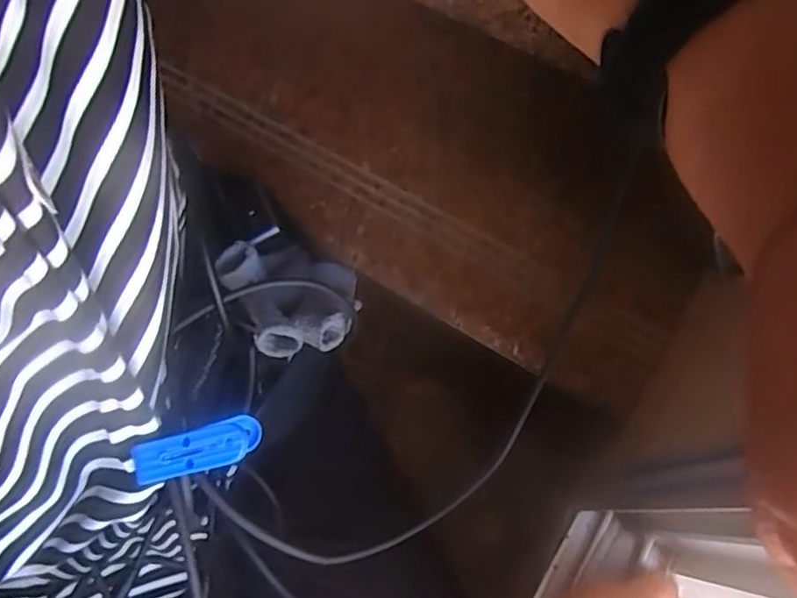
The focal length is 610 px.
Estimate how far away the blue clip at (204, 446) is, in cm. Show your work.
Edge pixels: (134, 469), (262, 432)
Physical size ≈ 5.9 cm
Size in the image = √((262 − 134)² + (469 − 432)²) = 133 px
Distance from the camera = focal length × physical size ÷ size in the image = 610 × 5.9 ÷ 133 = 27.1 cm
